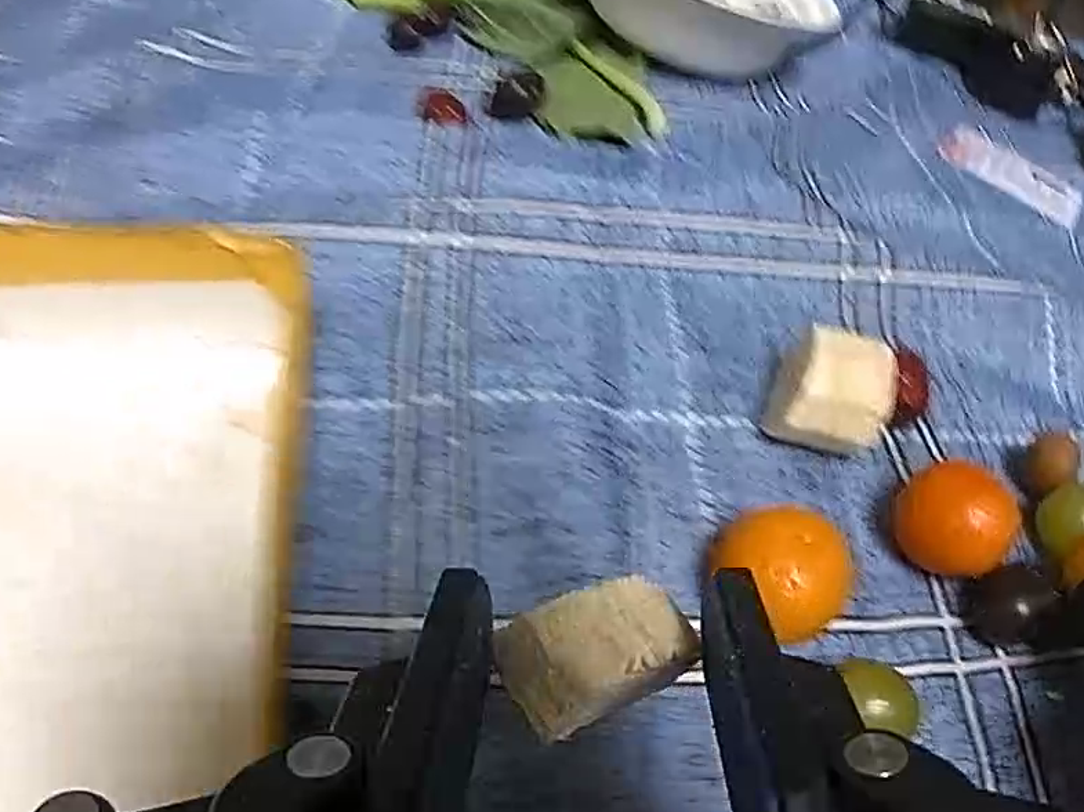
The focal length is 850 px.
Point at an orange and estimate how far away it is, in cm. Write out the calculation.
Position in the image: (796, 559)
Edge pixels: (740, 514), (837, 615)
Size in the image = sqrt((837 - 740)**2 + (615 - 514)**2) = 140 px
Actual size ~ 3.4 cm
Depth = focal length * actual size / size in the image = 850 * 3.4 / 140 = 20.6 cm
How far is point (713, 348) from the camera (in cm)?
27.8
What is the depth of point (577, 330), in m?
0.273
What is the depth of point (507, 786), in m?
0.169
